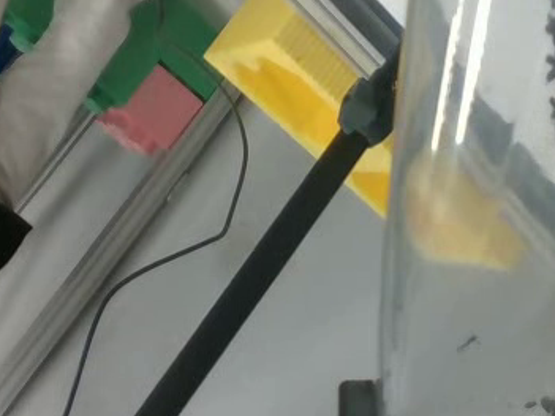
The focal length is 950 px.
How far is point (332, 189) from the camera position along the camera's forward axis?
2.018 feet

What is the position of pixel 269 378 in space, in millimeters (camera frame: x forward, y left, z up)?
(1536, 13, -276)

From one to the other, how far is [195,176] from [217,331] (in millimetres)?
1918

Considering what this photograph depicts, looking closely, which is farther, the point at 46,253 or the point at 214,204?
the point at 46,253

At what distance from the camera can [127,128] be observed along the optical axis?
8.263 ft

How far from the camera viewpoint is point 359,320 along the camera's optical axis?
1441mm

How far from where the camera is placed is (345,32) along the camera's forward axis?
28.80 inches

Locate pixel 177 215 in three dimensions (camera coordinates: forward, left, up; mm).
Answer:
(2412, 247, -20)

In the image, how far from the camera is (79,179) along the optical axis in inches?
126.16

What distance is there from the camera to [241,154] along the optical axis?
236.3cm

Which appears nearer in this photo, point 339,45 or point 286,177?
point 339,45

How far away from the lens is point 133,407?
6.357 feet

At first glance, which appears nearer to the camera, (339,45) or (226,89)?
(339,45)

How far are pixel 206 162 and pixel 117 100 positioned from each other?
0.880ft

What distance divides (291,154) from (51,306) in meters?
0.74

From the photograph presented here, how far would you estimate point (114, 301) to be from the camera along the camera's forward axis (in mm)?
2364

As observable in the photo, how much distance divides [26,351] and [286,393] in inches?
42.49
